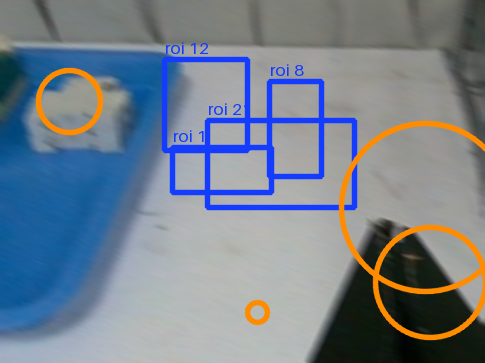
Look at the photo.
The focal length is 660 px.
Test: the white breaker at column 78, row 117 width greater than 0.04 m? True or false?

True

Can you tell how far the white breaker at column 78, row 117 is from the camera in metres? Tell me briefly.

I'd say 0.543 m.

